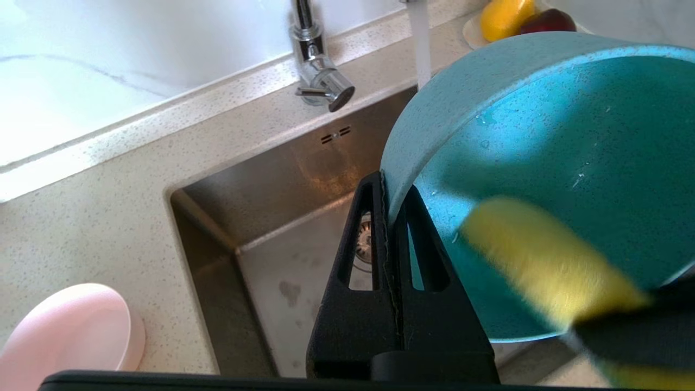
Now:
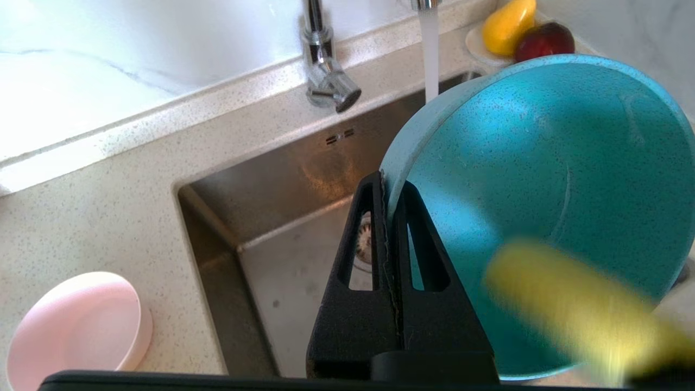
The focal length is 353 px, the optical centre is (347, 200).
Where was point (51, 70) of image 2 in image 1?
[33, 76]
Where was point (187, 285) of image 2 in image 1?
[180, 293]
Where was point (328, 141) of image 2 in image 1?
[323, 140]
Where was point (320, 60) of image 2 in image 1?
[311, 57]
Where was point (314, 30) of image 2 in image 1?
[303, 27]
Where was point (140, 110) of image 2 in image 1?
[129, 114]
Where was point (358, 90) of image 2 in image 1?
[351, 87]
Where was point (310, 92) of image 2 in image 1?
[300, 91]
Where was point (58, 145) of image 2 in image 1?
[47, 153]
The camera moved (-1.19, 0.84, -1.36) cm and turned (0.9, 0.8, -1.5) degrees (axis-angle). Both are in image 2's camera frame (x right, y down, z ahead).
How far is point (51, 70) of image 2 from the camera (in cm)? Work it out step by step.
In image 1: (33, 76)
Lens distortion: small
Corrected for the turn = (33, 76) rotated by (-0.9, -0.8, 1.5) degrees = (29, 72)
Parallax in x = 29 - 51 = -22 px
Pixels from centre = 29 - 347 = -318 px
Depth = (focal length * move right - pixels from centre * move ahead) / parallax = (353 * (-1.19) - (-318) * (-1.36)) / (-22) = (-420.07 - 432.48) / (-22) = -852.55 / (-22) = 38.8 cm
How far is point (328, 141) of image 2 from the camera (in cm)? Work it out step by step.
In image 1: (323, 140)
Lens distortion: small
Corrected for the turn = (323, 140) rotated by (-0.9, -0.8, 1.5) degrees = (320, 145)
Parallax in x = 320 - 328 = -8 px, too small to triangulate
Depth ≈ 53.0 cm
